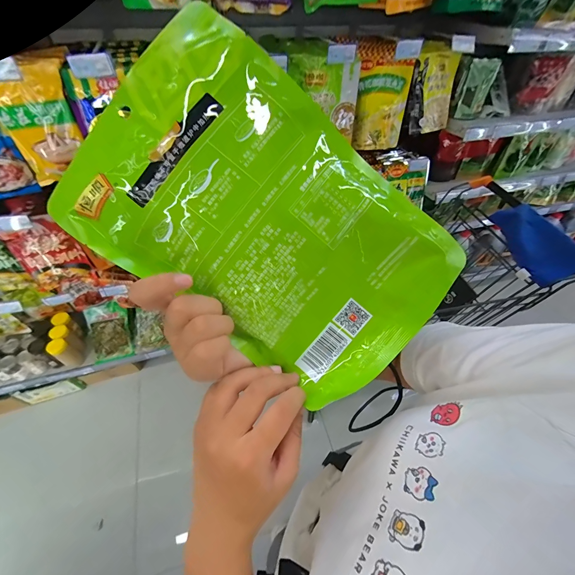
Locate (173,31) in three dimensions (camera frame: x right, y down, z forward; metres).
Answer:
(-0.082, -0.184, 0.208)

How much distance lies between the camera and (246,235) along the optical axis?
21.4cm

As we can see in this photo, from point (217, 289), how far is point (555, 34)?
4.269 ft

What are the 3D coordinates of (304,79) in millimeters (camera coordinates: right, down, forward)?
(52, -627, 859)

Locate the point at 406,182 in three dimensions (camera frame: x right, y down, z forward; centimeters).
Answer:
(49.3, -43.7, 117.3)

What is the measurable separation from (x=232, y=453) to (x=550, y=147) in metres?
1.707

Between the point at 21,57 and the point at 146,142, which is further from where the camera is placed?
the point at 21,57

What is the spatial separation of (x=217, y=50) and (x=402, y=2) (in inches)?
31.76

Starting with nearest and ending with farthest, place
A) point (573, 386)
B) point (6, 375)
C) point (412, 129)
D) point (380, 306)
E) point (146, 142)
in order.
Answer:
1. point (573, 386)
2. point (146, 142)
3. point (380, 306)
4. point (412, 129)
5. point (6, 375)

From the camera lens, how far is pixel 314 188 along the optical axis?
21.7 centimetres

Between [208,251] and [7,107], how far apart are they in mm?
881

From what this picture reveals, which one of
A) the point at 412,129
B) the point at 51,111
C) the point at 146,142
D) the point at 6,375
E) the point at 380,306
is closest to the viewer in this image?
the point at 146,142

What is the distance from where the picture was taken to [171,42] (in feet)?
0.682

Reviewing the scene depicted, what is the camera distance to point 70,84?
697mm

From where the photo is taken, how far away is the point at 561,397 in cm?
16.7

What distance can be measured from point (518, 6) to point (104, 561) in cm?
267.0

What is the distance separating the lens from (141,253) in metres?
0.228

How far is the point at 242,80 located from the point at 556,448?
310 mm

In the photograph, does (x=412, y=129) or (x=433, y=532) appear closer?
(x=433, y=532)

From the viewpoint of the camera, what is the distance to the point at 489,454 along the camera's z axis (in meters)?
0.178

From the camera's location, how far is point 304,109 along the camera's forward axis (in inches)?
8.63

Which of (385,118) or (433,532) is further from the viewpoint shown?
(385,118)

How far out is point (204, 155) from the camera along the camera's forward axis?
20.9 centimetres
